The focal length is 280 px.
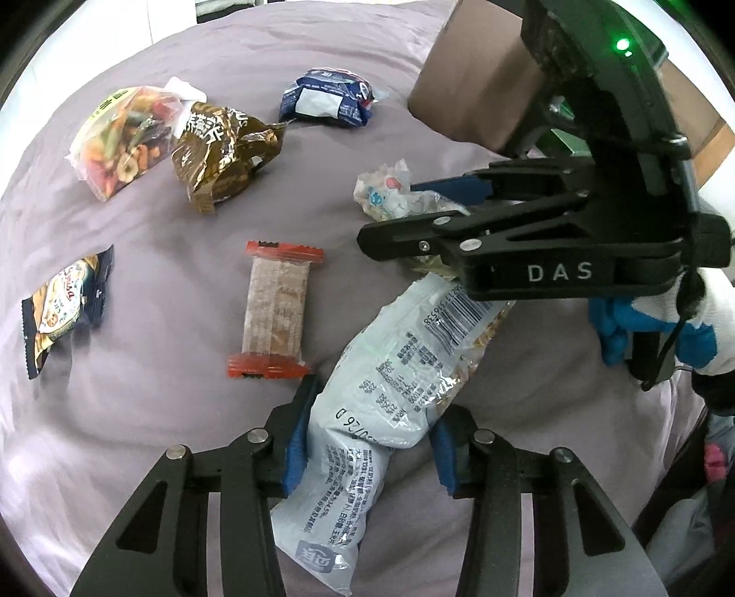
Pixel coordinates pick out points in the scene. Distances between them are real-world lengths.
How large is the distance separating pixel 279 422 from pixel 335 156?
0.516 ft

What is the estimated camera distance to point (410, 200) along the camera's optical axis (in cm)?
12.6

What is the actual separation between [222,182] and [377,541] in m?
0.182

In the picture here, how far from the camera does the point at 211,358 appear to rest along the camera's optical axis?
10.5 cm

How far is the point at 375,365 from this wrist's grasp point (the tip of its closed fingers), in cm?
4.9

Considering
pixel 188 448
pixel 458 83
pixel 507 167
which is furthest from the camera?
pixel 458 83

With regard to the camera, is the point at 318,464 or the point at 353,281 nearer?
the point at 318,464

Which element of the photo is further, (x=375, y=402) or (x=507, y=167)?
(x=507, y=167)

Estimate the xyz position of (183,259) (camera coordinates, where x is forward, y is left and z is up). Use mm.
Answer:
(121, 93, 26)

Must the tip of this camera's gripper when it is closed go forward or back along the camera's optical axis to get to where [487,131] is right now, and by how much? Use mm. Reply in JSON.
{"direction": "forward", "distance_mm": 75}

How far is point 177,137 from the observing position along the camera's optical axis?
158mm

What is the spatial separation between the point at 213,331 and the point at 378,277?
0.258 feet

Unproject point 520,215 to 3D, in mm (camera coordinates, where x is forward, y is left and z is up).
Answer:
(70, -44, 28)

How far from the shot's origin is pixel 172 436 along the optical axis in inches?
3.50

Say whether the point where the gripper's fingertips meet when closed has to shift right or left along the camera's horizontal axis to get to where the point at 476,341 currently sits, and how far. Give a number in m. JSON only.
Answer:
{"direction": "right", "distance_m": 0.038}

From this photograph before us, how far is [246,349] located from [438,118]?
0.809 ft

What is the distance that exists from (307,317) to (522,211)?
0.301 ft

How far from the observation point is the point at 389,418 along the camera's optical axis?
0.082 metres

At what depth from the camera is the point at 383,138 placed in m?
0.179

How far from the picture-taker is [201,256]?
0.123m

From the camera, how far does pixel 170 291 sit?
0.373ft

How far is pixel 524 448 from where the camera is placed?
105 millimetres

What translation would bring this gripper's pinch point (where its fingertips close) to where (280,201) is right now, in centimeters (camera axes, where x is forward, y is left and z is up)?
(1.2, 4.7, 9.5)

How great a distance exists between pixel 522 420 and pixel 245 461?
0.379ft

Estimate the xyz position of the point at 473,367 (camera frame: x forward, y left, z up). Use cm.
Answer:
(9.2, -3.7, -1.9)

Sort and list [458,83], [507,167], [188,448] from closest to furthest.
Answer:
[188,448] < [507,167] < [458,83]

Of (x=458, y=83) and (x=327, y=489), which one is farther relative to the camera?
(x=458, y=83)
